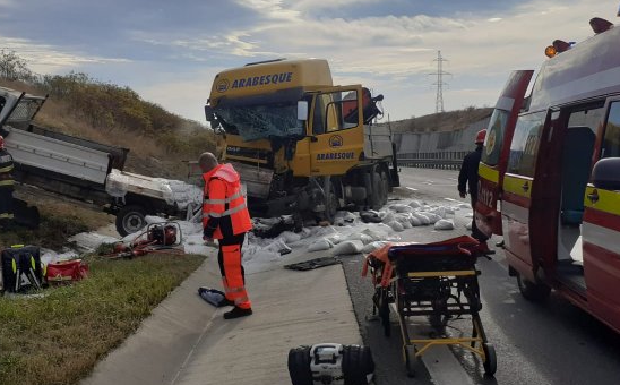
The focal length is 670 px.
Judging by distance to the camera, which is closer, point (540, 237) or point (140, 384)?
point (140, 384)

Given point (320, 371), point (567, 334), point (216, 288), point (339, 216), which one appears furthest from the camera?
point (339, 216)

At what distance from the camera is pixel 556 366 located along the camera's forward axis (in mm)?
5138

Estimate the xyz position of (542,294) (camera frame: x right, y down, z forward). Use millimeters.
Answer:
(2337, 1033, 6969)

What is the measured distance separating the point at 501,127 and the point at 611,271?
375cm

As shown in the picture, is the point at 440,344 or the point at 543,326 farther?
the point at 543,326

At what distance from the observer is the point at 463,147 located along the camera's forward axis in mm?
42674

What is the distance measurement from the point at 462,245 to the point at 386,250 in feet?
2.00

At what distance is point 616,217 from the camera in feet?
15.1

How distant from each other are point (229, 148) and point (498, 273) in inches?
270

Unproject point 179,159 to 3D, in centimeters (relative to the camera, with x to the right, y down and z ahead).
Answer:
(-609, -155, 3092)

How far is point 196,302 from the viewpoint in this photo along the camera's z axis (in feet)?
25.5

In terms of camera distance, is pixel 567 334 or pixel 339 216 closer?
pixel 567 334

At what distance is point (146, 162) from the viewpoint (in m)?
25.4

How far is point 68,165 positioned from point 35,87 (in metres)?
25.6

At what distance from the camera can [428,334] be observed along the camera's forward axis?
5.77m

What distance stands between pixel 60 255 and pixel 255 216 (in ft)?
12.5

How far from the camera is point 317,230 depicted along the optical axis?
12035 millimetres

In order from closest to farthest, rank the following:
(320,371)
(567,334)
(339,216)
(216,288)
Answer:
1. (320,371)
2. (567,334)
3. (216,288)
4. (339,216)

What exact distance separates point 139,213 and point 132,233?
58 centimetres

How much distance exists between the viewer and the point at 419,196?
19.3m

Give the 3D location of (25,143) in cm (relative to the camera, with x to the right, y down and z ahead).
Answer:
(-520, -90, 1193)

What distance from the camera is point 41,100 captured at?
43.2 ft
